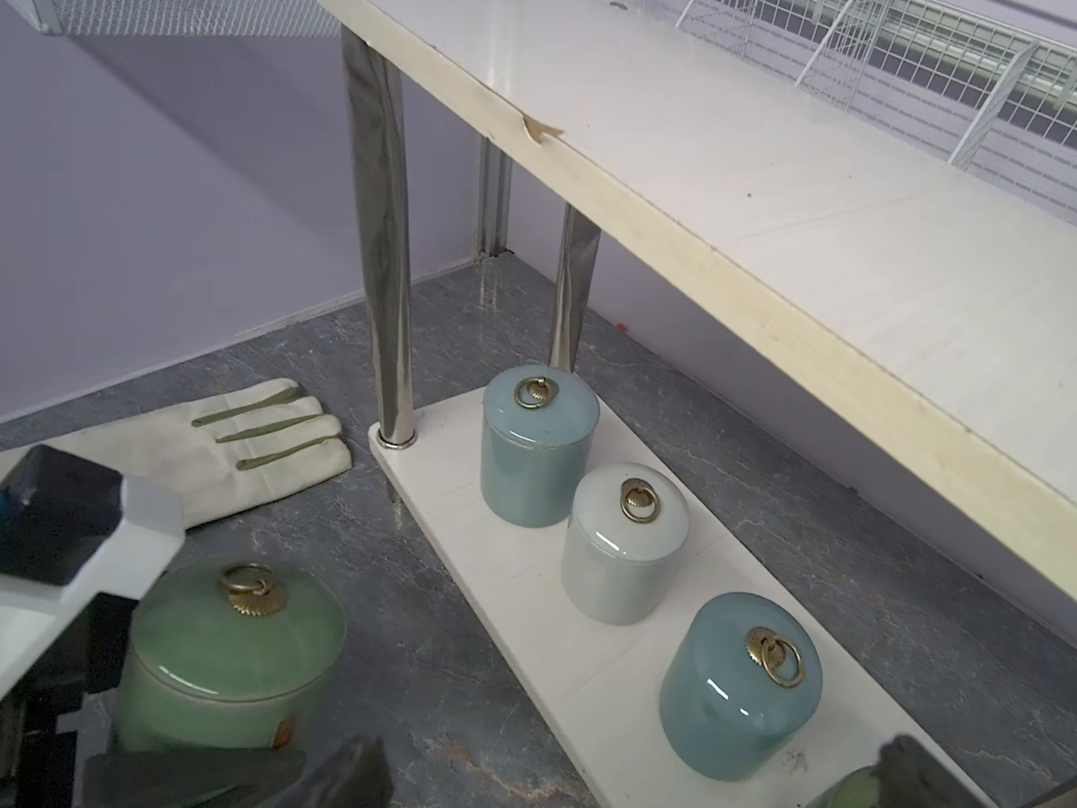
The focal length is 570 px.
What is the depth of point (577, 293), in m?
0.45
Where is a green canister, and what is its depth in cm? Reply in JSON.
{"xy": [238, 631], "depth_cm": 23.6}
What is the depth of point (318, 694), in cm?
25.2
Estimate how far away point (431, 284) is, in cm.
72.5
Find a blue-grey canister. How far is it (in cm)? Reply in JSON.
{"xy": [538, 398], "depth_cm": 38.2}
